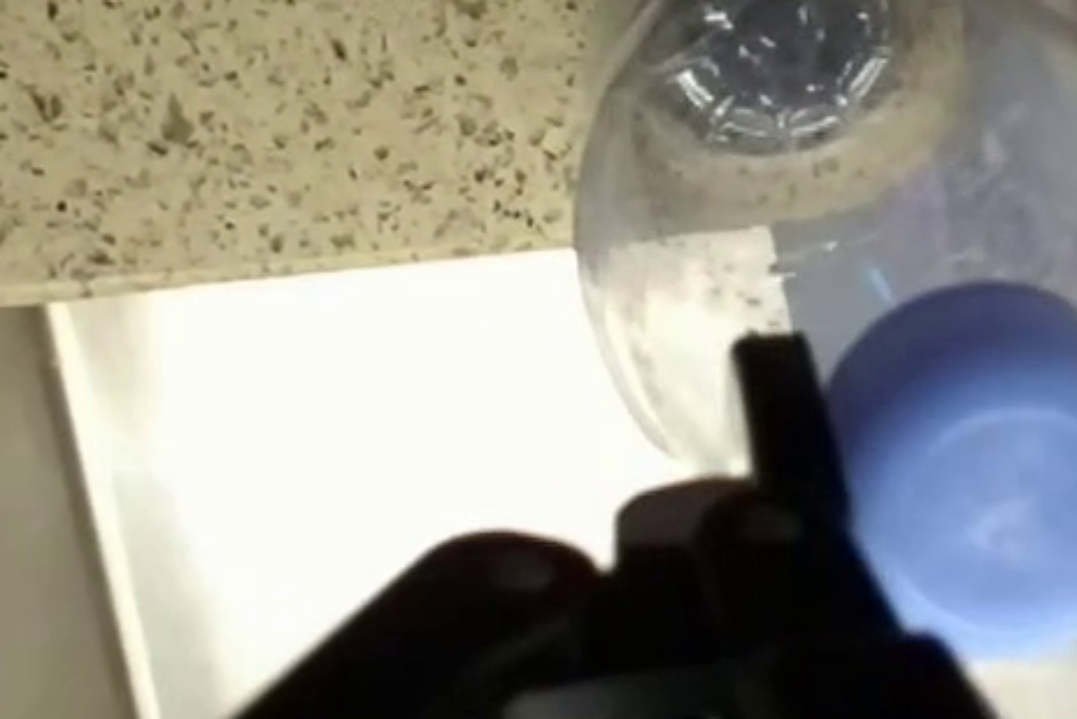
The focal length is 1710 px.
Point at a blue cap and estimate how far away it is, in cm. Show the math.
Location: (1001, 431)
Endpoints: (961, 285), (1051, 646)
Span in the image = √((1051 - 961)² + (646 - 285)²) = 372 px
Actual span ≈ 3.3 cm
Depth = focal length · actual span / span in the image = 1710 · 3.3 / 372 = 15.2 cm
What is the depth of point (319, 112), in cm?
38.9
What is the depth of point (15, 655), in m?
0.480
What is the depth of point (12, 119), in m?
0.384
